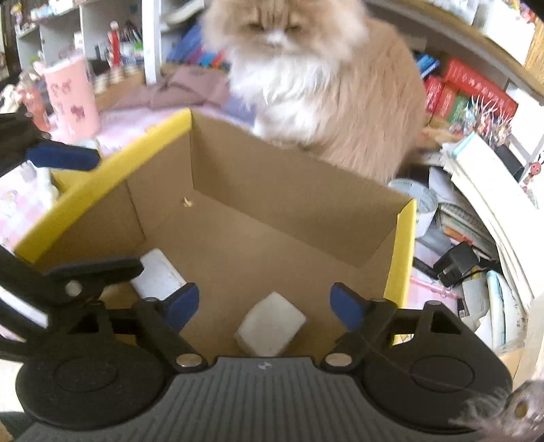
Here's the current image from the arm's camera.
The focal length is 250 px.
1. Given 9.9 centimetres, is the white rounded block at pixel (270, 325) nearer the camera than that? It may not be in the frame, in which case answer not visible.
no
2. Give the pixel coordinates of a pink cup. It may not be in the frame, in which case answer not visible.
(73, 99)
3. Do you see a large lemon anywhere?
no
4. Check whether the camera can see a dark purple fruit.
no
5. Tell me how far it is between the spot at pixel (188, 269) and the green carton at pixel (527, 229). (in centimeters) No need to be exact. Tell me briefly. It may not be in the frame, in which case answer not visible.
not visible
